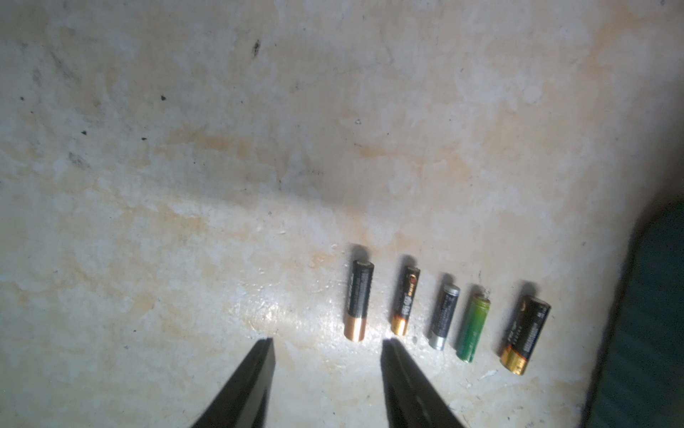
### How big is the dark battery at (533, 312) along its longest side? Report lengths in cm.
My estimate is 4.9 cm.

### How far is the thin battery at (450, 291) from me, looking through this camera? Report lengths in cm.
The thin battery at (450, 291) sits about 15.5 cm away.

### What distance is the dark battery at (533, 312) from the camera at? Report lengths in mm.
Depth: 154 mm.

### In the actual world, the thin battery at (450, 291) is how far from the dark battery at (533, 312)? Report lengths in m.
They're about 0.055 m apart.

